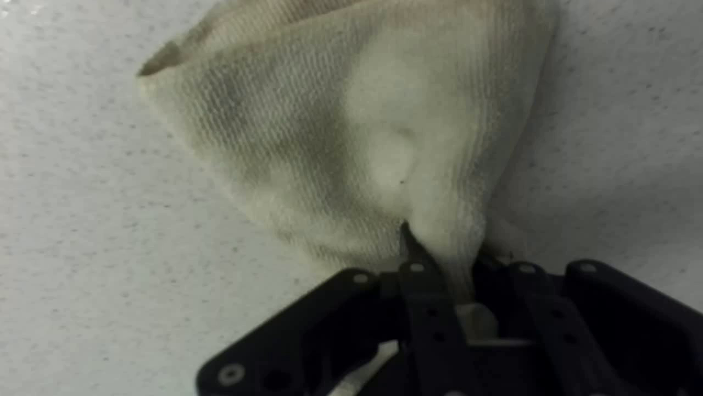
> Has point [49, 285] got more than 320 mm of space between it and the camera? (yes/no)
No.
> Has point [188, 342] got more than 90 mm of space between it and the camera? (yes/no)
Yes.
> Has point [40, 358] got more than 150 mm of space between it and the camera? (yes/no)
Yes.
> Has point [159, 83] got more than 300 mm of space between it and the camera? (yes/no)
No.
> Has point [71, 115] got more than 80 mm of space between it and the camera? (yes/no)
Yes.
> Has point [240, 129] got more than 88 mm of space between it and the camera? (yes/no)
Yes.
